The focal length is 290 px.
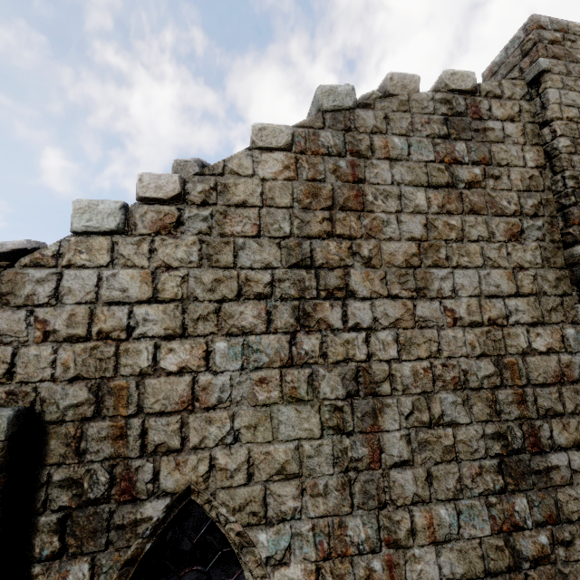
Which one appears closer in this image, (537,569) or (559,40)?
(537,569)

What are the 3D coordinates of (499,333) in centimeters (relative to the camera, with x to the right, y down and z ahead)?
(337, 69, 466)

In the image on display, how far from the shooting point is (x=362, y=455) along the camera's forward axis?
3957 millimetres

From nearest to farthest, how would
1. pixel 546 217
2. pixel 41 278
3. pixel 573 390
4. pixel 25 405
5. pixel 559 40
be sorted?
pixel 25 405, pixel 41 278, pixel 573 390, pixel 546 217, pixel 559 40

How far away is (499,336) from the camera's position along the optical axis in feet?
15.2

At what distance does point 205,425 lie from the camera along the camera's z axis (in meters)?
3.72

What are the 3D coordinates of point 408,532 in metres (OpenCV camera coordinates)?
(1.57, 3.21, 3.84)

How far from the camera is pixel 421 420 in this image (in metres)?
4.18

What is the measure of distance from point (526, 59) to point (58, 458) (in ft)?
33.4

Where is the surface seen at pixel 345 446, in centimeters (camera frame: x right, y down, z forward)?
(76, 213, 395)

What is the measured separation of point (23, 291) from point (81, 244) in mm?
874

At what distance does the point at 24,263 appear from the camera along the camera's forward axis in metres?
3.70

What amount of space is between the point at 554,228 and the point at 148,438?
23.9 ft

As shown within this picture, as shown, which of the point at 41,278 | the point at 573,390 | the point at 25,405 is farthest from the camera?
the point at 573,390

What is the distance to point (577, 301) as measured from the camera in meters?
4.92

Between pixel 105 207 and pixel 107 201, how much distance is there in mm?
94

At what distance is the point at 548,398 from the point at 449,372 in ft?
5.58

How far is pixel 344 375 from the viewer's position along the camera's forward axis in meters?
4.15

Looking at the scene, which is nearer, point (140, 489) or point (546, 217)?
point (140, 489)

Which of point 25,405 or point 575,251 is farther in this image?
point 575,251

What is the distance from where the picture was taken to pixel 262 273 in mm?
4219

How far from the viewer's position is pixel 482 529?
399 centimetres

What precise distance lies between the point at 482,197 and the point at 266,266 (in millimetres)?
4011
